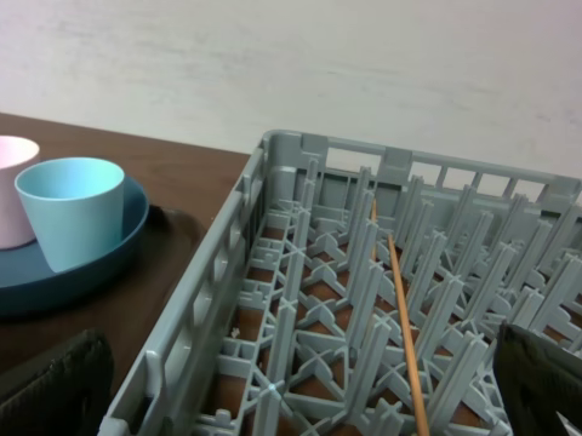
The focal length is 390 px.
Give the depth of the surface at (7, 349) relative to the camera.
10.7 inches.
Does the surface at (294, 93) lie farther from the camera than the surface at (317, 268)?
Yes.
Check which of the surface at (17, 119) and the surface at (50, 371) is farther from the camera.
The surface at (17, 119).
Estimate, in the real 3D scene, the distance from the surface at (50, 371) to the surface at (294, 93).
21.0 inches.
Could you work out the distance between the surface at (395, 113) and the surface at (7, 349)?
20.0 inches.
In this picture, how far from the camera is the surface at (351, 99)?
21.9 inches.
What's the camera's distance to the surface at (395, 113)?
21.9 inches.
